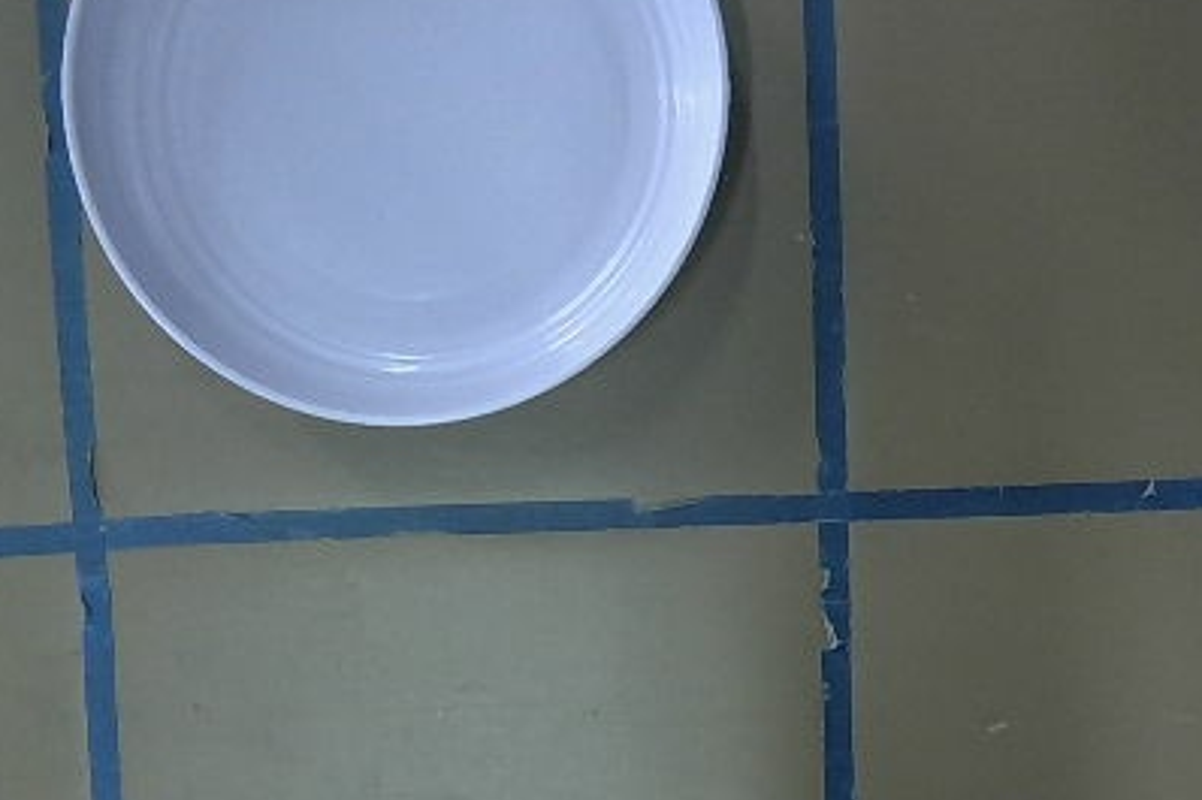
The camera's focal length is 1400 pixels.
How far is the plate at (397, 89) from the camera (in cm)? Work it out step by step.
True span ≈ 20.2 cm
Edges: (64, 105), (726, 105)
Apparent span = 726 - 64 = 662 px
Distance = focal length * true span / apparent span = 1400 * 20.2 / 662 = 42.7 cm
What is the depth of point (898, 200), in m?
0.449
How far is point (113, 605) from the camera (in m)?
0.462
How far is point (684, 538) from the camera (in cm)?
45.8
